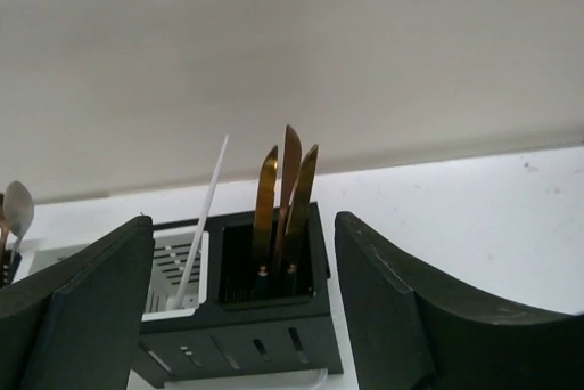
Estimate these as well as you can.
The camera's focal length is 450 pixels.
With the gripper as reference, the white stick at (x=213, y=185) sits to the left.
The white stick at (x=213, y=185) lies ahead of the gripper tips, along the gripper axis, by 15.4 centimeters.
